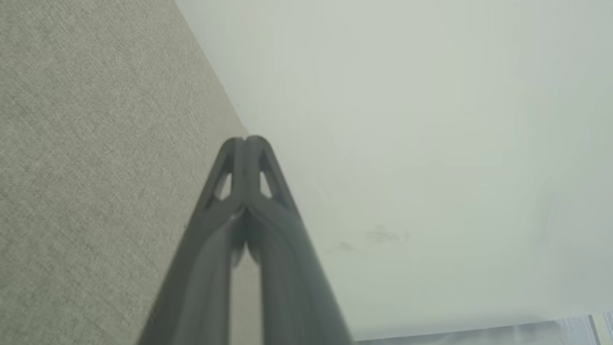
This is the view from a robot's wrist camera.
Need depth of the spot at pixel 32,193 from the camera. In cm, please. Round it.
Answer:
Its depth is about 17cm.
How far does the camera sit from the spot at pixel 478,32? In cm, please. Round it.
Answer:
That's 62cm.
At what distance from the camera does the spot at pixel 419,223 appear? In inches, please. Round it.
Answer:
Maybe 37in.
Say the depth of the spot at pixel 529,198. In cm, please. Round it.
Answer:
88cm or so.
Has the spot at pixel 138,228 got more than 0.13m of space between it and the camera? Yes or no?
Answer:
yes
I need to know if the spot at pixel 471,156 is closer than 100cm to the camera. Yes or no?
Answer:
yes
